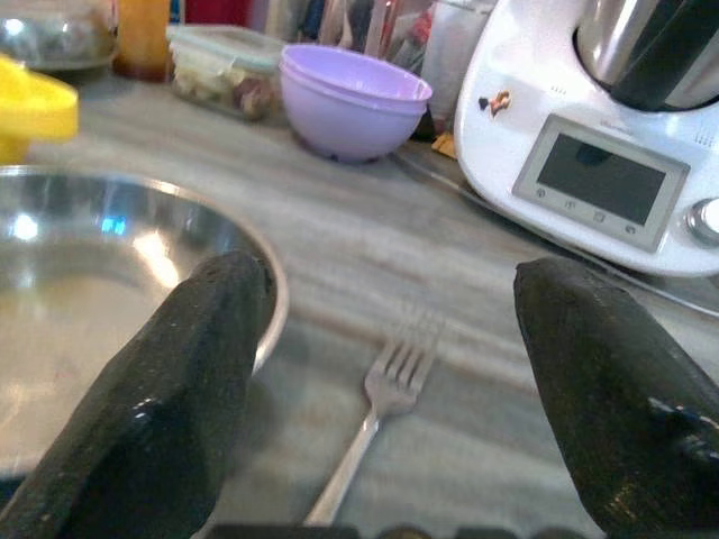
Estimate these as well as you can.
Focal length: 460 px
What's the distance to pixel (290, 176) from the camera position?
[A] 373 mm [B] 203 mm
[A]
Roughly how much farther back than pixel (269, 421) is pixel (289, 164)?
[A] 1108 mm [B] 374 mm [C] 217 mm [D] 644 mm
[C]
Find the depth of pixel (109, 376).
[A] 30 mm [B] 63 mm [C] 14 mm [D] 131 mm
[B]
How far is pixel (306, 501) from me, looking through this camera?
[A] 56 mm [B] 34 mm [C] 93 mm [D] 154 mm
[D]
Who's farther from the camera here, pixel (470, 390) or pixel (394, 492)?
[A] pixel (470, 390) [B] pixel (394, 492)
[A]
